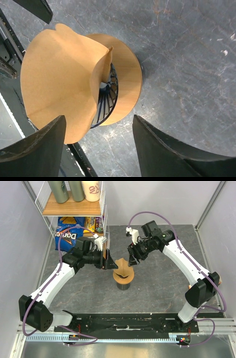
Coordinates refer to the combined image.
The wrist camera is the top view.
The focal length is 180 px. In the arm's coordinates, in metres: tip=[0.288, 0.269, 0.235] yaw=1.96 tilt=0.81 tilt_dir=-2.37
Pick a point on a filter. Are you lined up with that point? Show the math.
Filter: pixel (59, 82)
Going straight down, the gripper lands at: (122, 103)
Offset right in the picture: about -0.064 m
Offset up in the picture: about 0.028 m
Picture right, in the arm's axes = (cos(yaw), sin(yaw)) = (cos(1.96), sin(1.96)) = (-0.379, 0.925)
Picture up, in the arm's axes = (-sin(yaw), cos(yaw)) = (-0.925, -0.379)
Move = offset right * picture right + offset up * picture up = -0.064 * (-0.379, 0.925) + 0.028 * (-0.925, -0.379) = (-0.002, -0.070) m
Target = tip + move = (0.288, 0.269) + (-0.002, -0.070) = (0.286, 0.199) m
Distance to move = sqrt((-0.002)^2 + (-0.070)^2) = 0.070 m
Lined up (within 0.02 m)? 0.070 >= 0.02, so no
